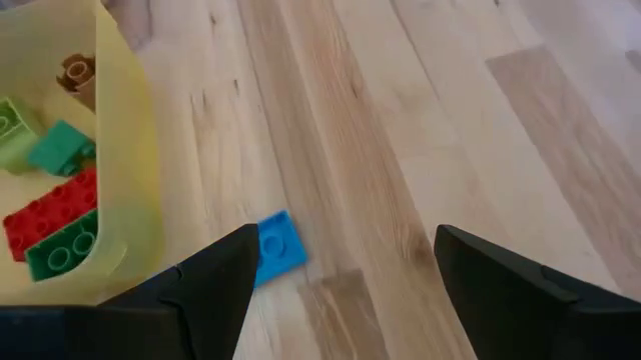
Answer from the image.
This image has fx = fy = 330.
the table seen at <345, 285> depth value (cm): 19
line length the surface at <371, 191> to the table seen at <345, 285> (cm): 6
the surface at <43, 228> depth value (cm): 20
more remote of the surface at <623, 169> and the surface at <464, 281>: surface at <623, 169>
distance the surface at <56, 19> to the surface at <623, 169> (cm): 38
